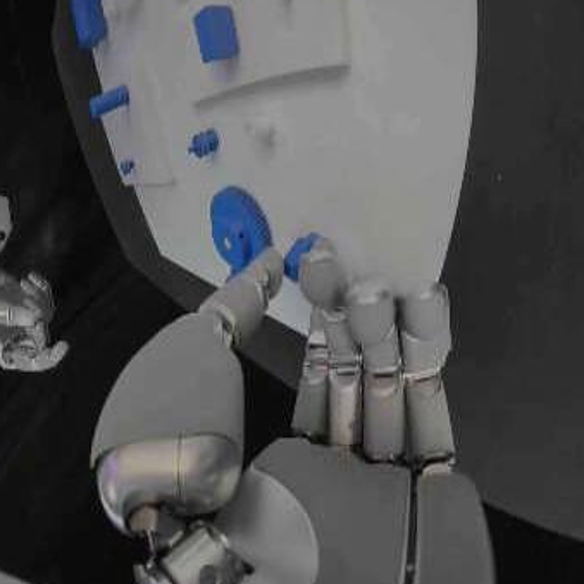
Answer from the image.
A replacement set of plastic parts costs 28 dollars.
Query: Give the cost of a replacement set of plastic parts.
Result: A replacement set costs 28 dollars.
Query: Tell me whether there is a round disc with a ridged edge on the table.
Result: Yes, a round disc with a ridged edge is on the table.
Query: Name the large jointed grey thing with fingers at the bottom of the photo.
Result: It is a robotic hand.
Query: quick check: the round blue disc at pixel (235, 223) or the spot at pixel (93, 149) closer to cam? Use a full sentence.
Result: Between the round blue disc at pixel (235, 223) and the spot at pixel (93, 149), the one closer to the camera is the round blue disc at pixel (235, 223).
Query: In this image, which is closer: the spot at pixel (481, 288) or the spot at pixel (205, 136)? Use a full sentence.
Result: Measured from the camera, the closer of the spot at pixel (481, 288) and the spot at pixel (205, 136) is the spot at pixel (481, 288).
Query: Depth order question: does the spot at pixel (479, 441) come after the spot at pixel (436, 107) going away from the camera?
Result: Yes.
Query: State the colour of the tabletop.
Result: White or light grey
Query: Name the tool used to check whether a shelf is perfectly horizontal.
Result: A spirit level is used to check that a shelf is horizontal.
